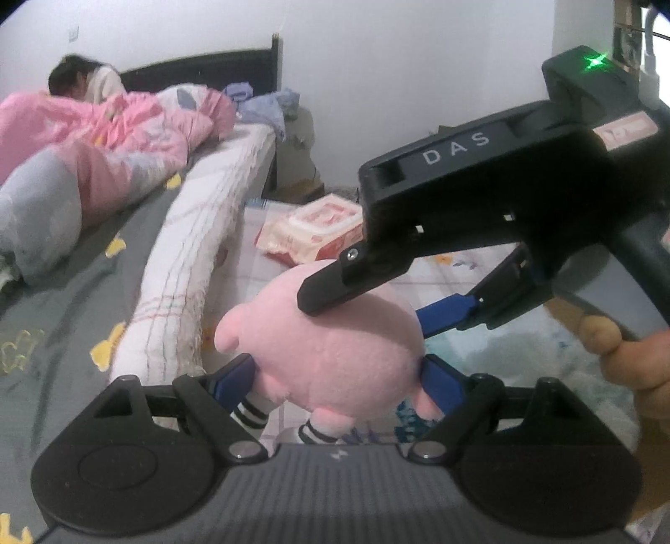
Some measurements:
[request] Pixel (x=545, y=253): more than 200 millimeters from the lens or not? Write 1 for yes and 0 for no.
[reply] 0
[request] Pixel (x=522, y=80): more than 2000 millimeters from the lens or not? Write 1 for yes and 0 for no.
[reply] 0
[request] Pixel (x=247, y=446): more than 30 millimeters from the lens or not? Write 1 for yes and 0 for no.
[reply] 1
